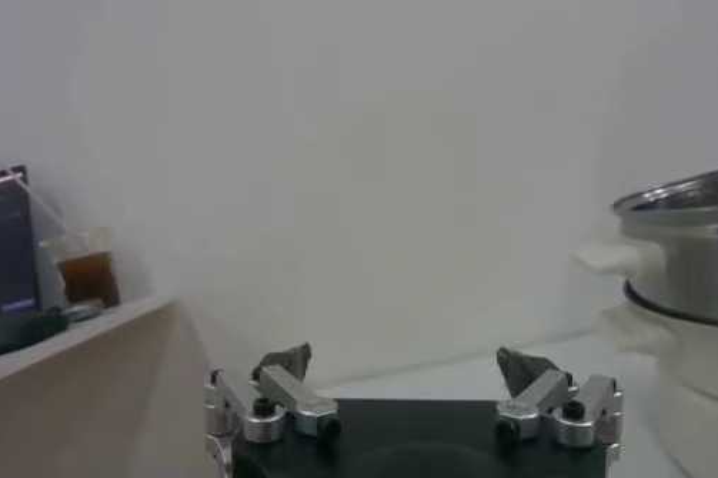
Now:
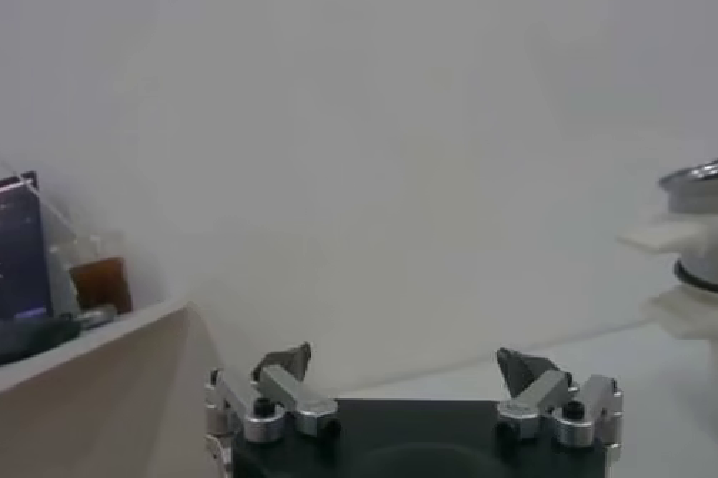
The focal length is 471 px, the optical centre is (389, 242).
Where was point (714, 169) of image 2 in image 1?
[664, 192]
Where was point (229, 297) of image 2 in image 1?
[214, 294]
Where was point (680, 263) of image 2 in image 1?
[628, 282]
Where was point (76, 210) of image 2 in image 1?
[66, 205]
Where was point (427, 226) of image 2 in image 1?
[407, 231]
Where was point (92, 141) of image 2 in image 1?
[82, 139]
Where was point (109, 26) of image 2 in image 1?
[102, 26]
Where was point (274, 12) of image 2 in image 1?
[265, 19]
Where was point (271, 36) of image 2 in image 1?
[261, 42]
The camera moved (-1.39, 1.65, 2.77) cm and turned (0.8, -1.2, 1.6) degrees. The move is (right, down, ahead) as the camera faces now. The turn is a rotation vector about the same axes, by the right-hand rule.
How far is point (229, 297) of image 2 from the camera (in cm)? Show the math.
Same point in image 1: (214, 294)
Lens distortion: small
Corrected for the turn = (214, 294) rotated by (-0.8, 1.2, -1.6) degrees = (226, 305)
Disparity in y = 305 − 297 = 8 px, too small to triangulate
Depth ≈ 71.6 cm
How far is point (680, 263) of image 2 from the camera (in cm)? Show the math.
Same point in image 1: (628, 282)
Lens distortion: small
Corrected for the turn = (628, 282) rotated by (-0.8, 1.2, -1.6) degrees = (642, 282)
Disparity in x = 642 − 680 = -38 px
Pixels from centre = 642 − 389 = 253 px
Depth = (focal length × move right − pixels from centre × move ahead) / disparity = (471 × (-1.39) − 253 × 2.77) / (-38) = (-654.69 − 700.81) / (-38) = -1355.5 / (-38) = 35.7 cm
